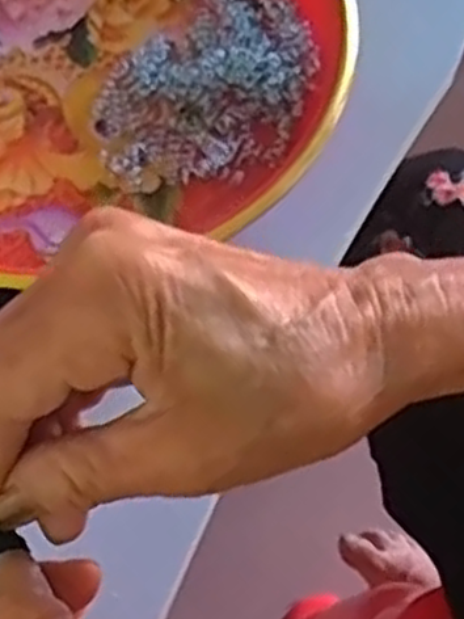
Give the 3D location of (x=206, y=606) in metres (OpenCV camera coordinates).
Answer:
(-0.028, 0.322, 0.992)

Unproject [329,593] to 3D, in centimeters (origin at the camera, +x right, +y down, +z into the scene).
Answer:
(10.6, 30.6, 98.9)

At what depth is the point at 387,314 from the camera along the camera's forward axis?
0.231 metres

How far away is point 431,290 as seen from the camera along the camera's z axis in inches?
9.33

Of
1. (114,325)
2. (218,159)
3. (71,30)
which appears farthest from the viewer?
(71,30)

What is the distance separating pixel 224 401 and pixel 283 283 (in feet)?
0.112

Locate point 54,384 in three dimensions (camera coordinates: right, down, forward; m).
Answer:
(-0.042, 0.018, 0.220)

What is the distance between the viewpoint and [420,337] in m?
0.232

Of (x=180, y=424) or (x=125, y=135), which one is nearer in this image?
(x=180, y=424)

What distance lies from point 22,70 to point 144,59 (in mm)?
49

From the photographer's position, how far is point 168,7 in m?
0.406

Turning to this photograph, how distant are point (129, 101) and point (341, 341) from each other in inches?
7.42

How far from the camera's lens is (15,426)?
22.5cm

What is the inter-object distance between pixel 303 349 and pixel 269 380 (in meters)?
0.011

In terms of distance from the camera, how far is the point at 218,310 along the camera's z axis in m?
0.217

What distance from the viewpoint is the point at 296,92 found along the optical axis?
1.227 ft

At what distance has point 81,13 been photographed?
0.405 meters

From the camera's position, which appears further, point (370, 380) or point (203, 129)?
point (203, 129)

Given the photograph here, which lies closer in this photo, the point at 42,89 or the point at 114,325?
the point at 114,325

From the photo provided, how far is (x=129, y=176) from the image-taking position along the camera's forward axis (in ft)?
1.195

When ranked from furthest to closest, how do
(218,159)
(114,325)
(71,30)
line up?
1. (71,30)
2. (218,159)
3. (114,325)

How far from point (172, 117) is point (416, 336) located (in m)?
0.178

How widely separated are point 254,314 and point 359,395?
3.2 cm
